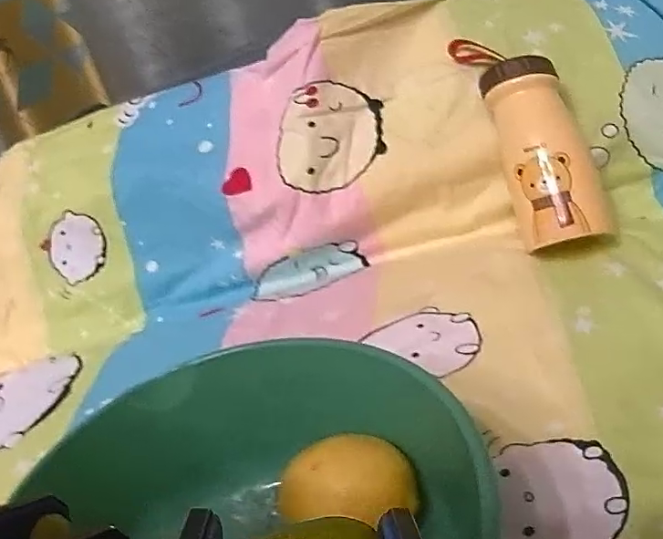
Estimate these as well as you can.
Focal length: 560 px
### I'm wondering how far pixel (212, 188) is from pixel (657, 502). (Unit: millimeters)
That's roughly 415 millimeters.

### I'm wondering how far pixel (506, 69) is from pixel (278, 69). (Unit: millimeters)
That's roughly 197 millimeters.

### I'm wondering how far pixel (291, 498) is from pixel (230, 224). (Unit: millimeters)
That's roughly 318 millimeters.

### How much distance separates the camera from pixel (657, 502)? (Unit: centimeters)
Maybe 19.3 centimeters.

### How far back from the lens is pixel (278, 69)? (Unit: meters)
The camera is 0.475 meters from pixel (278, 69).

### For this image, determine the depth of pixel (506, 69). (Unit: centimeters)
37.8 centimeters or so.

